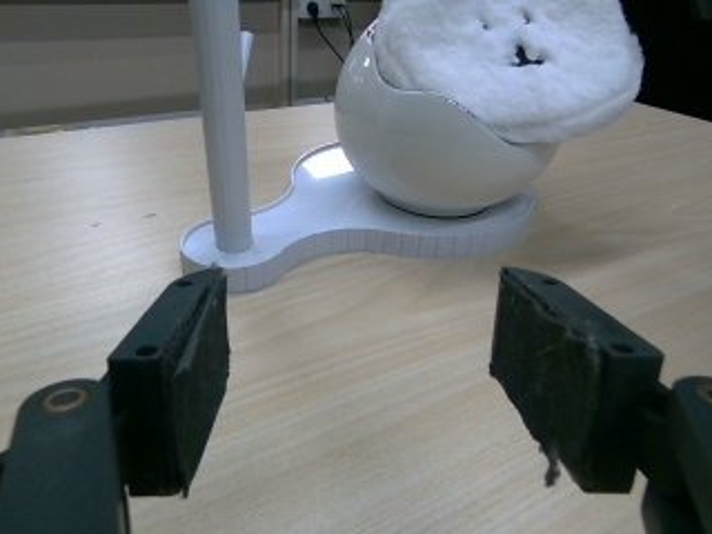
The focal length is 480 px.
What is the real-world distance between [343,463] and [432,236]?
0.150 meters

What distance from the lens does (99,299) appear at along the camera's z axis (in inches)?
9.07

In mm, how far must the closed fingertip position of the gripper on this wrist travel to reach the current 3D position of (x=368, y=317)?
122

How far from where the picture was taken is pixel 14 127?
1.364 m

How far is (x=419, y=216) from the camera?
297 mm

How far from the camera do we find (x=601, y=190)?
38.7 cm

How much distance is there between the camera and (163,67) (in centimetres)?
147.6

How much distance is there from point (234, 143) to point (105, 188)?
0.169 meters

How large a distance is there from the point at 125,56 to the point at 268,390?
154.3 centimetres

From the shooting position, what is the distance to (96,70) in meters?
1.388

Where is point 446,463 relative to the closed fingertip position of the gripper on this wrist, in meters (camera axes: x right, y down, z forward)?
(0.029, 0.061, 0.056)

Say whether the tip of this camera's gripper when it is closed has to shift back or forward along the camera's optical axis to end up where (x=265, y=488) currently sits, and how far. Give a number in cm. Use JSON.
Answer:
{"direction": "forward", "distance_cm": 4.1}

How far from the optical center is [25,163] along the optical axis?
363 millimetres

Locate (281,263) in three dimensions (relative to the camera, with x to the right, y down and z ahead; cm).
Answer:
(-4.0, -0.2, 25.5)

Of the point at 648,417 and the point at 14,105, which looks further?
the point at 14,105

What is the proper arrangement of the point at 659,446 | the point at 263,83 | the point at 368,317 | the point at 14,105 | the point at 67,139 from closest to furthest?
the point at 659,446 < the point at 368,317 < the point at 67,139 < the point at 14,105 < the point at 263,83

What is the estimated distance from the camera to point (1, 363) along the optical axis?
7.44 inches

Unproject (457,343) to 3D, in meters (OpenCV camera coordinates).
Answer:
(0.045, 0.035, 0.223)

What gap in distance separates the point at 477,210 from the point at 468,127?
0.065m

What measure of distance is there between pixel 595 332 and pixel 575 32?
0.253 m

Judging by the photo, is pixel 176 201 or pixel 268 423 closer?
pixel 268 423

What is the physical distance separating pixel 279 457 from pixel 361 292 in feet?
0.345

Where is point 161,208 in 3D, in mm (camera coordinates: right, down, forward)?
(-131, -40, 316)

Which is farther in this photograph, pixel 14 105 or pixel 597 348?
pixel 14 105

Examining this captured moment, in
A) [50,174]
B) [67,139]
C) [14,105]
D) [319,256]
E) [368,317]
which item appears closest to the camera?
[368,317]

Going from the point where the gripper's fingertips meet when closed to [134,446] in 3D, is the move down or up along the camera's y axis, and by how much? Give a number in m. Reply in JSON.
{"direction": "down", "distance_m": 0.019}

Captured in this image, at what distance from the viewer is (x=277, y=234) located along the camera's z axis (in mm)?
269
